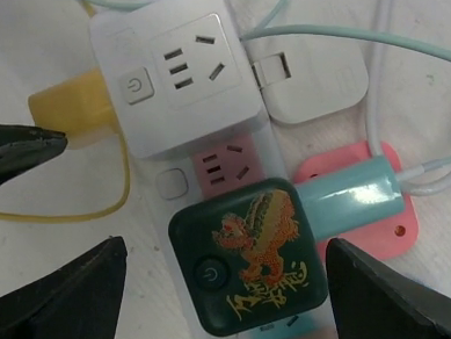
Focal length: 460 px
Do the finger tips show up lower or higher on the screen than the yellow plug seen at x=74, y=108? lower
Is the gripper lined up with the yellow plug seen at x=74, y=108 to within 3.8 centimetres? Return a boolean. false
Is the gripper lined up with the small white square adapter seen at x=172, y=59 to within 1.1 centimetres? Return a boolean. false
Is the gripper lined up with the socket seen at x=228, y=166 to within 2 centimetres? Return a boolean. false
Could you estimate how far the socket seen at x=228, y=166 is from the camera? 24.7 centimetres
